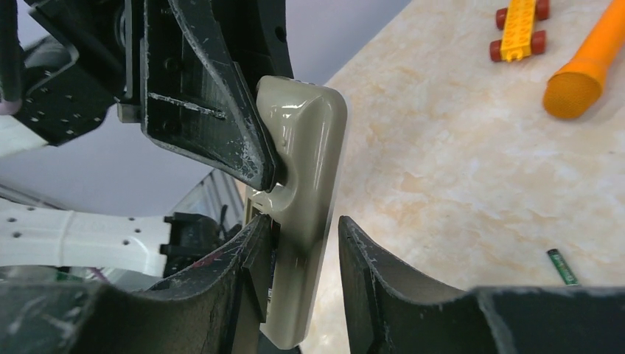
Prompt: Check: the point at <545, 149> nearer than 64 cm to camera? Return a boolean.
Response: true

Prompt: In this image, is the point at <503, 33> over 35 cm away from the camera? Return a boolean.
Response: true

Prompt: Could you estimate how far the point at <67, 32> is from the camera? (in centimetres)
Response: 20.3 cm

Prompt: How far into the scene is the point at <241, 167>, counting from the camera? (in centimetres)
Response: 13.2 cm

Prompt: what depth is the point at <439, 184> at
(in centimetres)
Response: 40.0 cm

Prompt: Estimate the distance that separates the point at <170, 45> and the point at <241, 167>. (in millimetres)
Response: 73 mm

